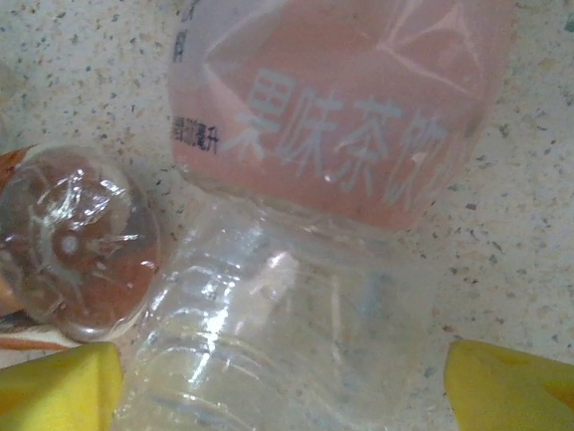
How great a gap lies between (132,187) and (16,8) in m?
0.104

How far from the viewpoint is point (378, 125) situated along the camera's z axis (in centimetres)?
6.5

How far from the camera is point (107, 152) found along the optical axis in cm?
14.8

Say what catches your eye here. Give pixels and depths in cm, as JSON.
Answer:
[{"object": "table", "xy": [554, 174], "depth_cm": 10.9}, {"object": "pink-labelled bottle", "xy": [345, 95], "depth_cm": 6.4}]

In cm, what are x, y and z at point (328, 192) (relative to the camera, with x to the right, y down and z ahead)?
(0.7, -0.4, 6.7)

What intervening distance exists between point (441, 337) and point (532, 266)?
1.31 inches

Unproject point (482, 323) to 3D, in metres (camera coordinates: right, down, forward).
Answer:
(0.058, 0.032, 0.116)

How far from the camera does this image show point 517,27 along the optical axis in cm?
11.0

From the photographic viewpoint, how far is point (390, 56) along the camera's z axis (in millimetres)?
63

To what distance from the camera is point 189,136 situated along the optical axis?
73mm

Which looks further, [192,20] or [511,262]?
[511,262]

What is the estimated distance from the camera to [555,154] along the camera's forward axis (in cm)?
10.9

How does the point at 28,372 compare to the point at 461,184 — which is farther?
the point at 461,184

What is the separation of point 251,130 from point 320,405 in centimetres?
10.3

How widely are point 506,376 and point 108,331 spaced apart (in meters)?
0.098

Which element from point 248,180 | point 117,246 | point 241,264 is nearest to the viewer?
point 248,180

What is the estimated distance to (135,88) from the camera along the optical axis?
143 millimetres

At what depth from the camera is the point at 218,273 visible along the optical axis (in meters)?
0.138
